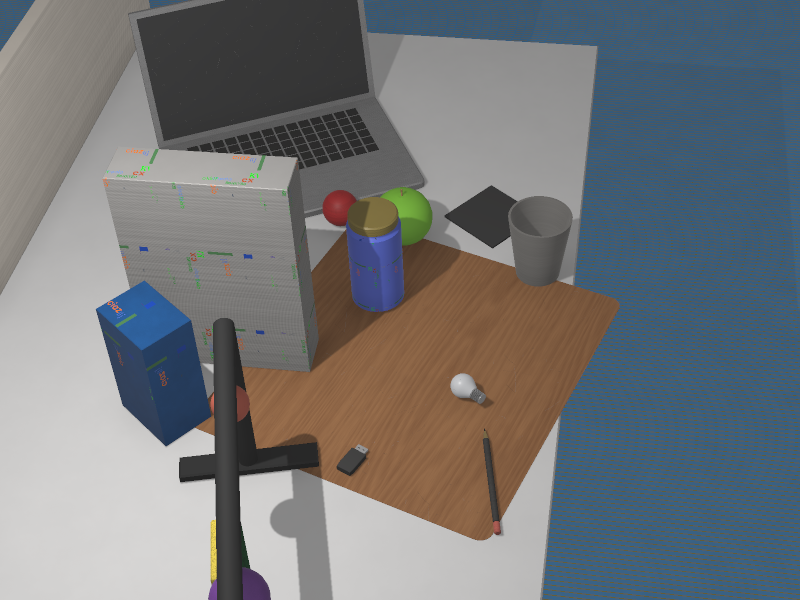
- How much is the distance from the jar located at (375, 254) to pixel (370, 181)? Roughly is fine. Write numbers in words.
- twenty-eight centimetres
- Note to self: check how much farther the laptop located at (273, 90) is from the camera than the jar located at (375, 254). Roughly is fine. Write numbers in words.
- thirty-four centimetres
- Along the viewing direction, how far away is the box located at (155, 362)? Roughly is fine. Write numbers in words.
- one hundred forty-five centimetres
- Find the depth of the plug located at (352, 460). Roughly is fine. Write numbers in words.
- one hundred fifty centimetres
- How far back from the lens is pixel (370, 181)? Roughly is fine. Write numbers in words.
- one hundred eighty-six centimetres
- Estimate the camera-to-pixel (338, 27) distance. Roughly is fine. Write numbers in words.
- one hundred ninety-three centimetres
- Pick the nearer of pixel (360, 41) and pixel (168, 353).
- pixel (168, 353)
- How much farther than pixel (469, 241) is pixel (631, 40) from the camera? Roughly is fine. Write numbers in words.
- one hundred forty-eight centimetres
